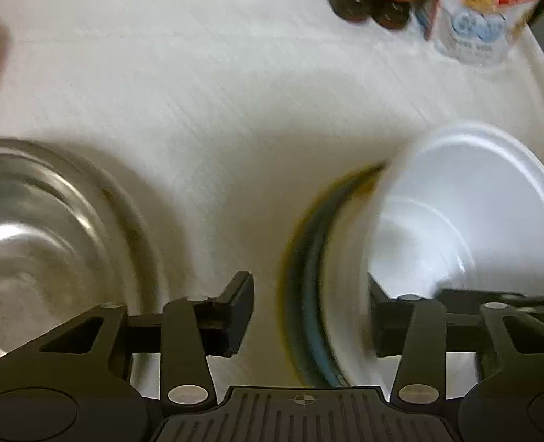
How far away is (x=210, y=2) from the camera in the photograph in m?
0.293

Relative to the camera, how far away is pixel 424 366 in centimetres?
6.9

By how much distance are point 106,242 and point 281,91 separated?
180 mm

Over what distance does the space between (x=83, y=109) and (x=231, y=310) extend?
0.690 ft

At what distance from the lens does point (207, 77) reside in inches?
10.92

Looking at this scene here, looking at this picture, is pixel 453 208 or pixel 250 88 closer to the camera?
pixel 453 208

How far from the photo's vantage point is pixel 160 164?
0.249 m

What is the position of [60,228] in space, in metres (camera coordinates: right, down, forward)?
(-0.119, 0.006, 0.200)

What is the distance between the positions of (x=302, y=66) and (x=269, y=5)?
7.1 centimetres

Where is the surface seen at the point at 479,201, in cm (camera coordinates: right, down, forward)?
(10.4, -0.8, 17.9)

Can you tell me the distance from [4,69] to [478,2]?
402 mm

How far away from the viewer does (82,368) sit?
67 millimetres

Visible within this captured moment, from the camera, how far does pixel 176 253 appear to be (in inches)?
9.18

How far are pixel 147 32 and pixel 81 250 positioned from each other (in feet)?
0.596

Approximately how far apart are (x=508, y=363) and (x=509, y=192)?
13.2 cm

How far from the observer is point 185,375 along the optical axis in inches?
2.78

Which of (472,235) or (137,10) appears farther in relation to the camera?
(137,10)

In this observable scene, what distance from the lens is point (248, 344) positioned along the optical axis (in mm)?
223

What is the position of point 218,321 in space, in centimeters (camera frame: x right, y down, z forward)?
(-1.5, 2.7, 10.5)

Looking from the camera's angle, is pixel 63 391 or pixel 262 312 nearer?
pixel 63 391

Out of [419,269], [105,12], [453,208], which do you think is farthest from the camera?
[105,12]

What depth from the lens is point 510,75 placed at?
364 mm

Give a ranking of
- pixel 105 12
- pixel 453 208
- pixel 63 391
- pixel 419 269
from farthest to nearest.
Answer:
pixel 105 12 > pixel 419 269 > pixel 453 208 > pixel 63 391
